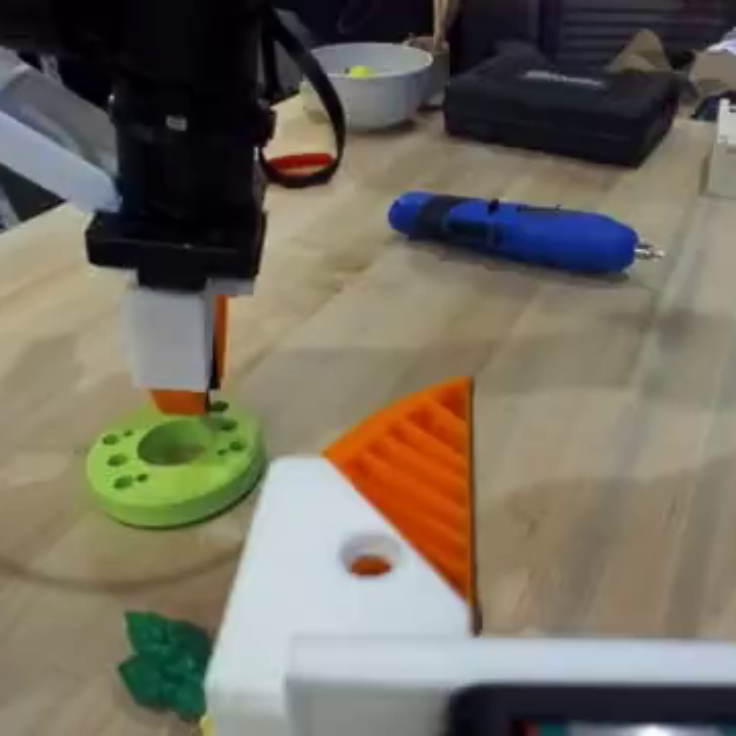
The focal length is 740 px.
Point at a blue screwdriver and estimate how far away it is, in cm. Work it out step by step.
Pixel: (577, 242)
Edge pixels: (388, 214), (662, 253)
Size in pixels = √((662 - 388)² + (253 - 214)²) = 277 px
Real size ≈ 22.7 cm
Depth = focal length × real size / size in pixels = 740 × 22.7 / 277 = 60.6 cm
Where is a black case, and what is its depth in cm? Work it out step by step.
Pixel: (585, 115)
Edge pixels: (447, 94), (670, 121)
Size in pixels = √((670 - 447)² + (121 - 94)²) = 225 px
Real size ≈ 24.6 cm
Depth = focal length × real size / size in pixels = 740 × 24.6 / 225 = 80.9 cm
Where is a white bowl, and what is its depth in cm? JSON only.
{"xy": [381, 99], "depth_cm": 81.5}
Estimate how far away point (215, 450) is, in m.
0.395
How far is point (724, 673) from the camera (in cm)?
10.0
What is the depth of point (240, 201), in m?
0.331
